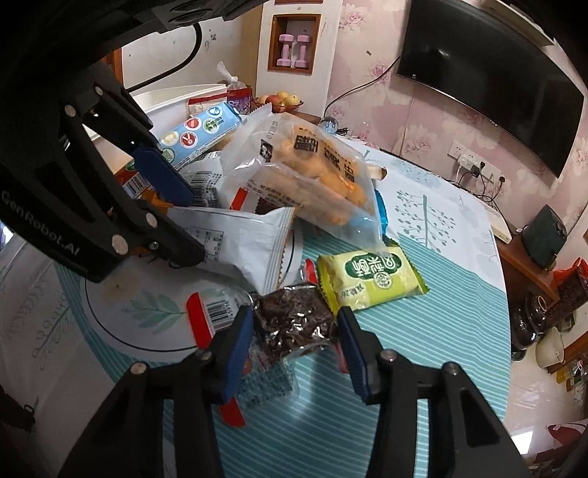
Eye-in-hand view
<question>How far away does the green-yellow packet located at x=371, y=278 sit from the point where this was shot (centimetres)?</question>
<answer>13.7 cm.</answer>
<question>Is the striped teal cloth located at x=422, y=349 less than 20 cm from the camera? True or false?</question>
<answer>True.</answer>
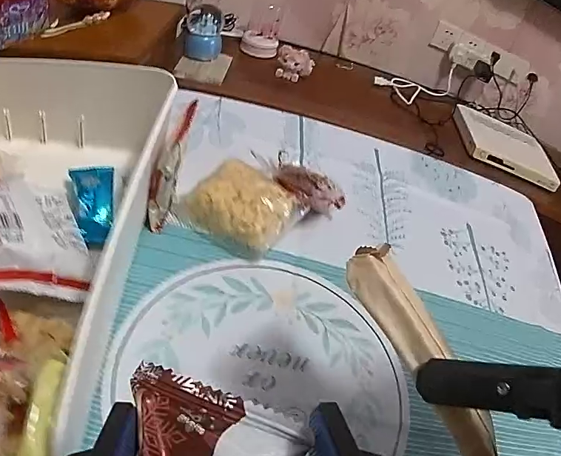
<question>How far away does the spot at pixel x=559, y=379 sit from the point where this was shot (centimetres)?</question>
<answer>13.4 cm.</answer>
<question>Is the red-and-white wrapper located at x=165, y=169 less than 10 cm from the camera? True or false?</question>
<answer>False.</answer>
